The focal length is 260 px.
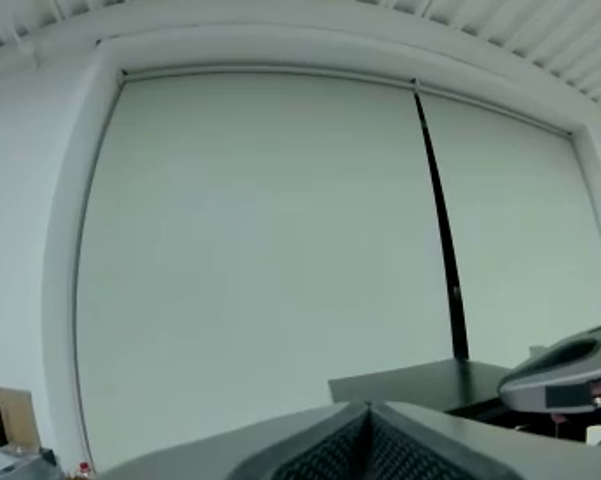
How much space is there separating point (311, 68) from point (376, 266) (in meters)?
1.208

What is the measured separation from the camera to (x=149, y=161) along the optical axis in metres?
1.244

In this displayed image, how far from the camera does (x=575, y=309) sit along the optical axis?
118.0 cm

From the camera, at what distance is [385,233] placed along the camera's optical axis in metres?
1.222

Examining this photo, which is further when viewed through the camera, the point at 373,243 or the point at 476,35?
the point at 476,35

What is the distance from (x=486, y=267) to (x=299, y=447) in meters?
1.535

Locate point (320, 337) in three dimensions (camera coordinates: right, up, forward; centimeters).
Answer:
(7.4, -40.8, 105.9)

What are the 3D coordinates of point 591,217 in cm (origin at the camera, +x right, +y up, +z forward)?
(242.8, 28.8, 142.5)

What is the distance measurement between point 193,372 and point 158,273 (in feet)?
1.402

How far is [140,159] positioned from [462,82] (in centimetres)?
197.4

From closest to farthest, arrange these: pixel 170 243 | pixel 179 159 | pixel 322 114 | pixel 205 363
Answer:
pixel 205 363, pixel 170 243, pixel 179 159, pixel 322 114

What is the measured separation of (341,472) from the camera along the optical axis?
71 millimetres

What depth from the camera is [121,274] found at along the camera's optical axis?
3.526ft

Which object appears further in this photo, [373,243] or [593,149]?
[593,149]

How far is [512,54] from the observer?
4.625ft

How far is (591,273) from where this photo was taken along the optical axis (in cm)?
127.2

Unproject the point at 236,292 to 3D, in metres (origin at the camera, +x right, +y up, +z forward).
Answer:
(-0.265, -0.210, 1.088)

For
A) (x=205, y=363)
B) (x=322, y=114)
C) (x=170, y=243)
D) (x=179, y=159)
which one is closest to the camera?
(x=205, y=363)

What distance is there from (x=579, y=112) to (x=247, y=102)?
277.8cm

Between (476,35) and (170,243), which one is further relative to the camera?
(476,35)

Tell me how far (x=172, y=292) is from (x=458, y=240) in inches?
54.85

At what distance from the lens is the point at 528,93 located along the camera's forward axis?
143.7cm

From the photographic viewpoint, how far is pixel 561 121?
1.559 meters
